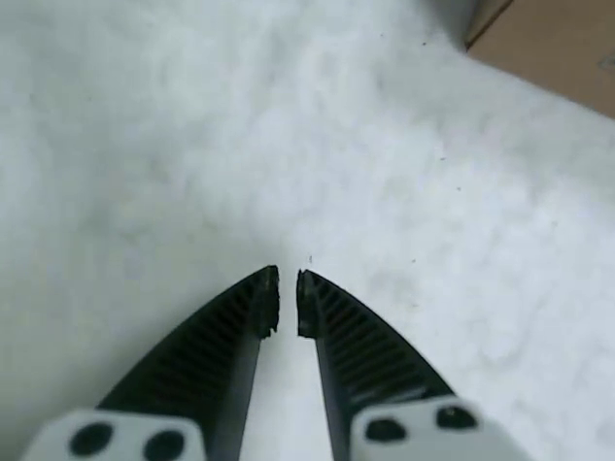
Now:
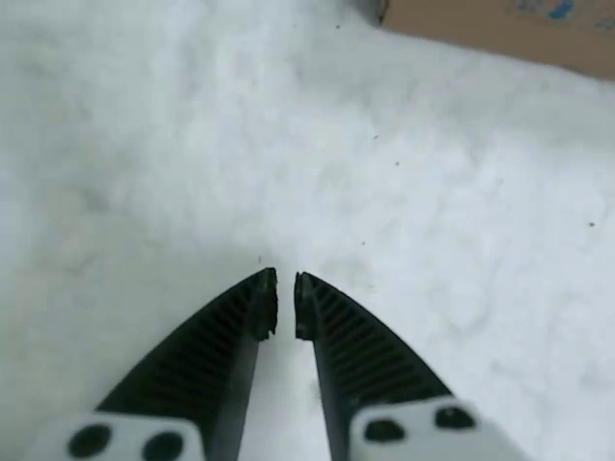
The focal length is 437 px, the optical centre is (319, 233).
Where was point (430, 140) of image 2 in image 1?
[496, 172]
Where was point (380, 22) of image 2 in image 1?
[467, 48]
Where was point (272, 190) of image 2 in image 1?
[335, 194]
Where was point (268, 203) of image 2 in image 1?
[329, 206]
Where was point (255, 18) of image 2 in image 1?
[346, 21]
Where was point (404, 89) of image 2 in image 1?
[479, 118]
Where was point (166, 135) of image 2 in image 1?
[241, 120]
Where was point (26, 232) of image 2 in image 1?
[86, 191]
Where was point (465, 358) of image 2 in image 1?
[493, 392]
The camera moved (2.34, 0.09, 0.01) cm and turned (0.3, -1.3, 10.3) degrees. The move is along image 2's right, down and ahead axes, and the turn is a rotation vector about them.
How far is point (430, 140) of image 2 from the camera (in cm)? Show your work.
Same point in image 1: (496, 172)
Lens distortion: small
Corrected for the turn = (496, 172) rotated by (-0.3, 1.3, -10.3) degrees = (494, 142)
Shift in x = 494 − 430 = 64 px
Pixels from centre = 494 − 319 = 175 px
Depth = (focal length × move right − pixels from centre × move ahead) ÷ shift = (437 × 2.34 − 175 × 0.01) ÷ 64 = (1022.58 − 1.75) ÷ 64 = 1020.83 ÷ 64 = 16.0 cm
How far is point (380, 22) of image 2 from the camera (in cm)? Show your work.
Same point in image 1: (467, 48)
Lens distortion: small
Corrected for the turn = (467, 48) rotated by (-0.3, 1.3, -10.3) degrees = (442, 25)
Shift in x = 442 − 380 = 62 px
Pixels from centre = 442 − 319 = 123 px
Depth = (focal length × move right − pixels from centre × move ahead) ÷ shift = (437 × 2.34 − 123 × 0.01) ÷ 62 = (1022.58 − 1.23) ÷ 62 = 1021.35 ÷ 62 = 16.5 cm
